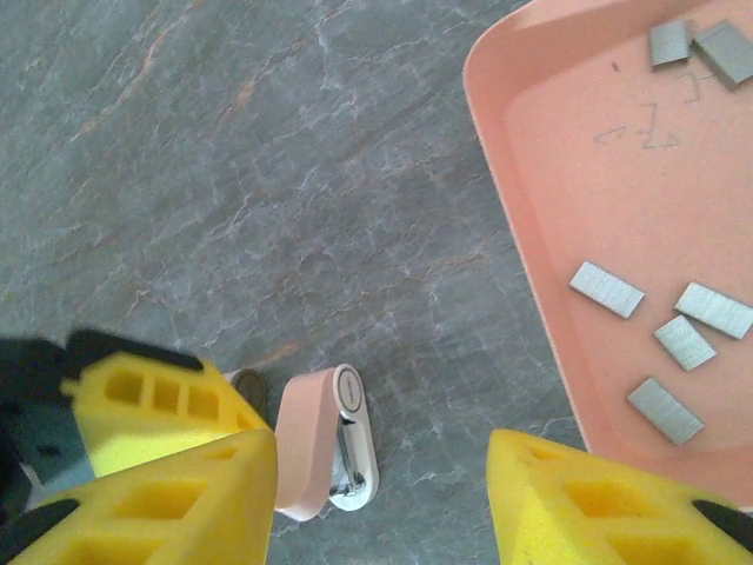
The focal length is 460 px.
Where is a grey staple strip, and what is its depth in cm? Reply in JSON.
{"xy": [652, 399], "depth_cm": 16.9}
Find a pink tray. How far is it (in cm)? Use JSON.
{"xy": [620, 161], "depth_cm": 19.1}
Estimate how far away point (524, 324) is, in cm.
19.9
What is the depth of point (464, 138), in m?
0.225
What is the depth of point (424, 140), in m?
0.234
